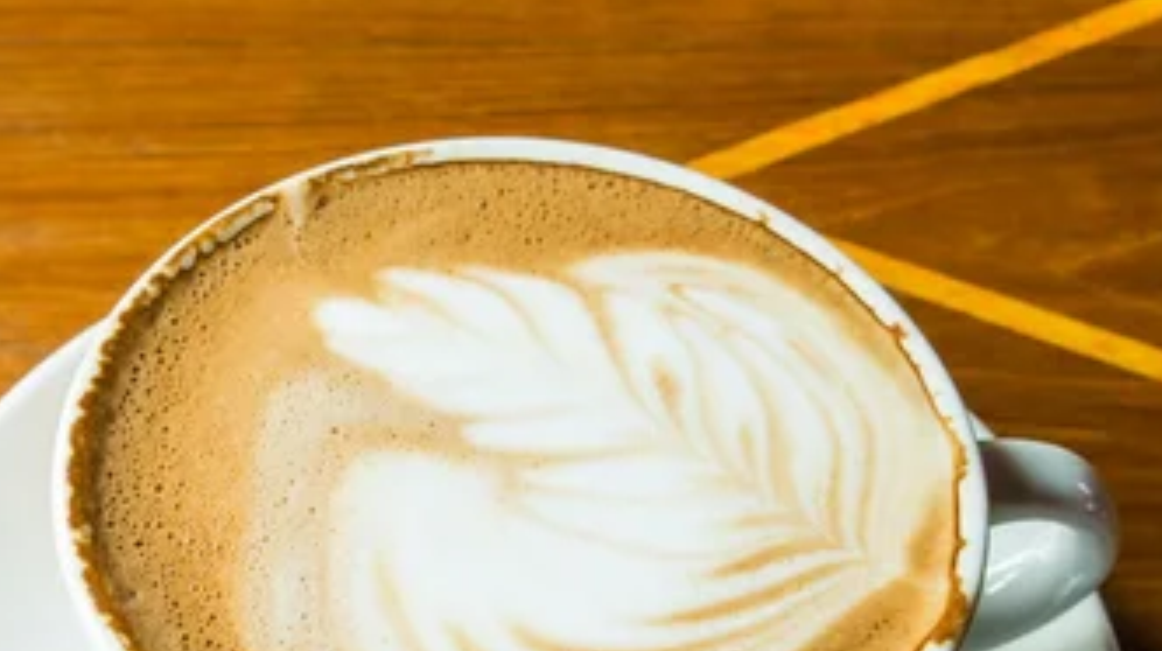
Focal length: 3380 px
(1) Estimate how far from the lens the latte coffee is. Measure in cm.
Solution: 39.0 cm
